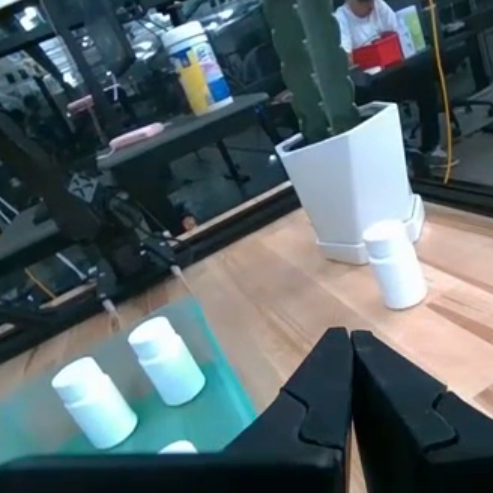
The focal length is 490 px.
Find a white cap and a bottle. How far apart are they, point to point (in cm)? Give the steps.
White cap: at (155, 331), depth ≈ 41.0 cm
Bottle: at (166, 358), depth ≈ 41.0 cm
Difference in the image plane ≈ 2.4 cm
Depth difference = 41.0 − 41.0 = 0.0 cm
Straight-line distance = √(difference in the image plane² + depth difference²) = √(2.4² + 0.0²) = 2.4 cm
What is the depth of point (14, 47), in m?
2.869
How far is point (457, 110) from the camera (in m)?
3.855
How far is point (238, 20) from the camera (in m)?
3.286
